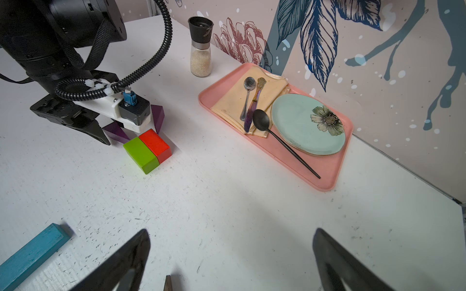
**Determine the length of the green brick near (146, 160).**
Maybe 67 mm.

**Could you check which is nearer to the camera, the pink tray near (326, 165) or the green brick near (146, 160)?**
The closer one is the green brick.

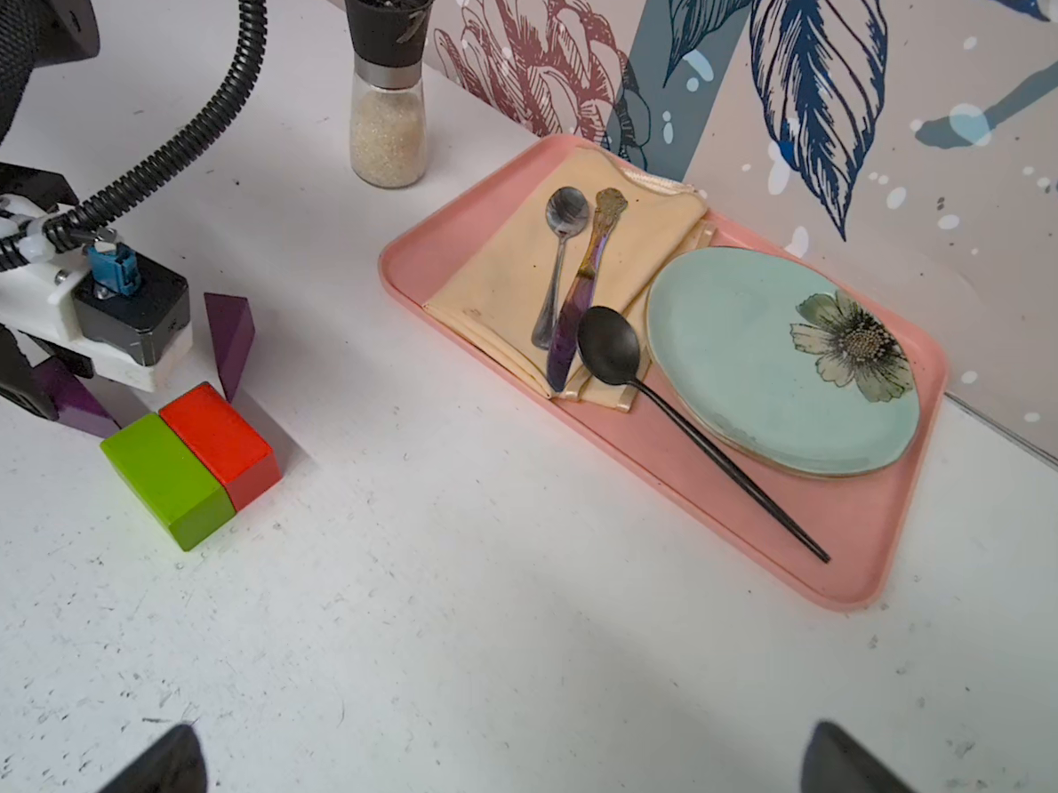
**Could you check which is nearer to the camera, the teal plate near (785, 364) or the green brick near (156, 465)?**
The closer one is the green brick.

